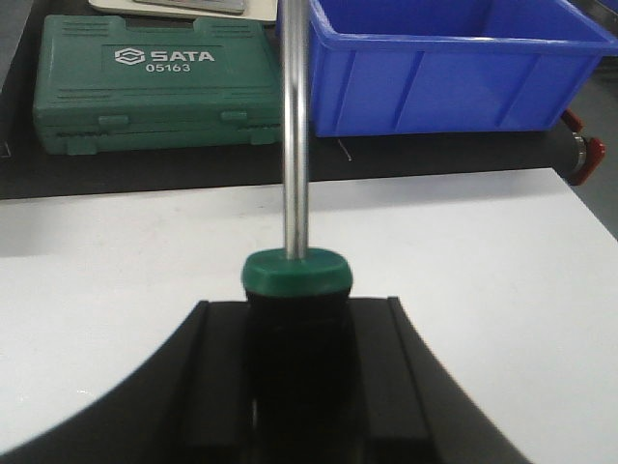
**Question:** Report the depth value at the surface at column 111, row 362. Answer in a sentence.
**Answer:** The depth of the surface at column 111, row 362 is 49.7 cm.

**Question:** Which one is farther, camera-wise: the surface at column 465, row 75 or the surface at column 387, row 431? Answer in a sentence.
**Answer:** Depth comparison of the surface at column 465, row 75 and the surface at column 387, row 431: the farther is the surface at column 465, row 75.

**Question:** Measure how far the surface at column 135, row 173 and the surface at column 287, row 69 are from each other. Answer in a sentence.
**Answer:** The surface at column 287, row 69 lies at a distance from the surface at column 135, row 173 of about 59.5 cm.

